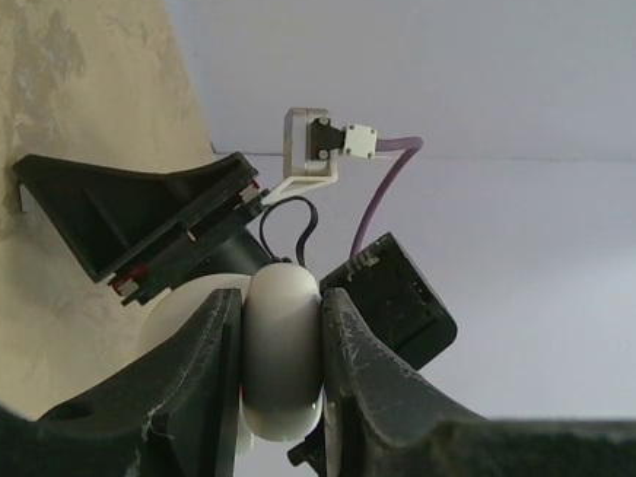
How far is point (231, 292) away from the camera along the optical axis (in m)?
0.134

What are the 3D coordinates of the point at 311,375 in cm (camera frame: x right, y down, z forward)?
(-0.2, 3.1, 13.3)

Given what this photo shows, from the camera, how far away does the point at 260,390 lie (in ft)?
0.429

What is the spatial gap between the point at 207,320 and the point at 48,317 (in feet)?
0.955

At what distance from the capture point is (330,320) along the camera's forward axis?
11.8 centimetres

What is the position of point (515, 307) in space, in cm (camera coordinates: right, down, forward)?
(31.4, 10.8, 91.1)

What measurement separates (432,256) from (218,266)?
2.177ft

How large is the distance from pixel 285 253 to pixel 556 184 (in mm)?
487

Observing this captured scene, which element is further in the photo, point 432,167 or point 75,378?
point 432,167

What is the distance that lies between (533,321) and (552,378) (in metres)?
0.088

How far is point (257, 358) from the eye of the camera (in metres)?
0.131

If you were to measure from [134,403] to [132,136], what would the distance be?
47.1cm

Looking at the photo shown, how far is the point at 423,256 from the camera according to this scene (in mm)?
935

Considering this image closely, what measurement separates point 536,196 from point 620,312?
0.752ft

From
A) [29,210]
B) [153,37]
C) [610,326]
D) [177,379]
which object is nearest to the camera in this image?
[177,379]

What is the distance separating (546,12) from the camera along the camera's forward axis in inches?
25.37

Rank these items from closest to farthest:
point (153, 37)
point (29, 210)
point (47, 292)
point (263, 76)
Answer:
point (29, 210) → point (47, 292) → point (153, 37) → point (263, 76)

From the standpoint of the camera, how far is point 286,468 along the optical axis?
2.671 feet

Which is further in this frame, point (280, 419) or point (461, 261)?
point (461, 261)

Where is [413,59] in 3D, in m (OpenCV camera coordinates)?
(0.125, -0.235, 0.731)

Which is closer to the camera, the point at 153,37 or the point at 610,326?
the point at 153,37

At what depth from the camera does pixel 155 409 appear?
0.244ft

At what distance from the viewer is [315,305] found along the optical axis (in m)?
0.139
